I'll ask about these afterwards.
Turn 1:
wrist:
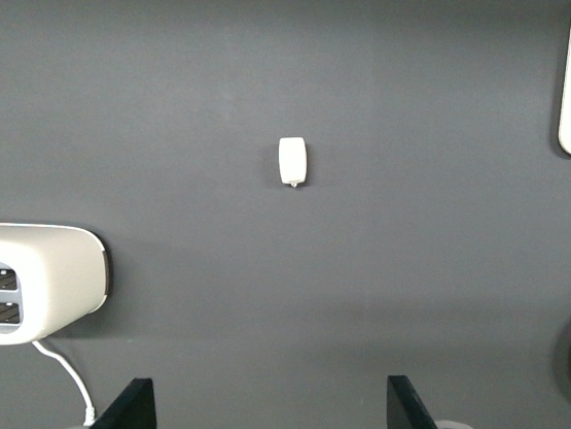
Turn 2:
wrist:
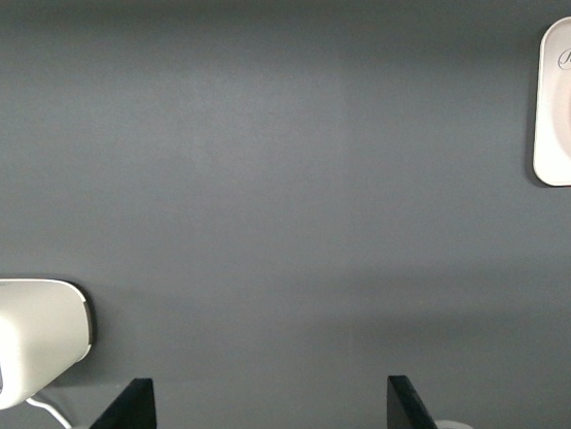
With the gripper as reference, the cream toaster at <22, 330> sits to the left.
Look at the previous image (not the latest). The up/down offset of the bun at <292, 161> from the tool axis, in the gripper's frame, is 153 millimetres up.
